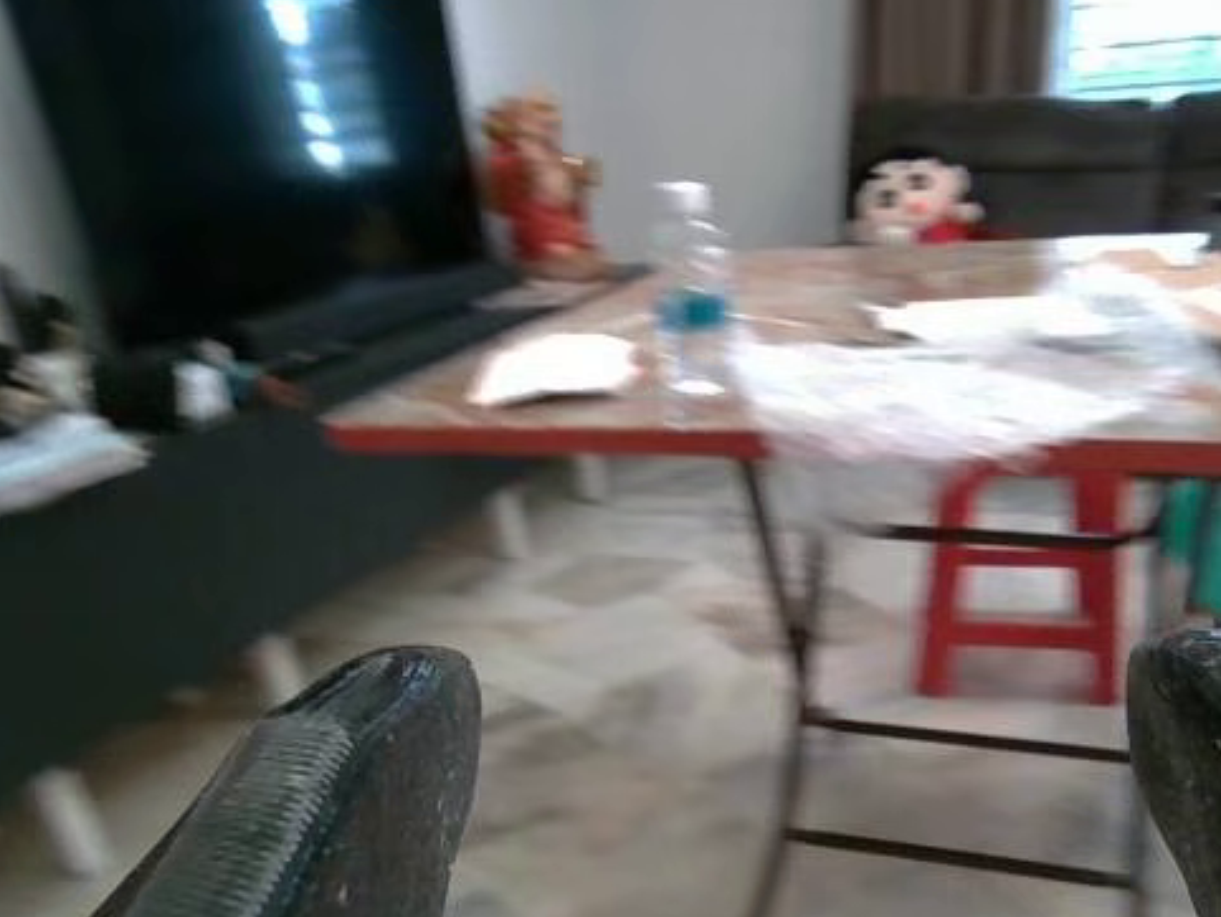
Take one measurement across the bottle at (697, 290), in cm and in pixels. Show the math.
True size ≈ 4.9 cm
Edge pixels: (659, 290), (730, 290)
Apparent size = 730 - 659 = 71 px
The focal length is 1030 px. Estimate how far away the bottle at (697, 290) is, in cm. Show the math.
Distance from the camera = focal length * true size / apparent size = 1030 * 4.9 / 71 = 71.1 cm
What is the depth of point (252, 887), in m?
0.06
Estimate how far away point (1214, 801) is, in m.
0.08
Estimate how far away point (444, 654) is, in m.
0.10
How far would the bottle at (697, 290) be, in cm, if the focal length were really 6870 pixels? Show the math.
Distance from the camera = focal length * true size / apparent size = 6870 * 4.9 / 71 = 474.1 cm
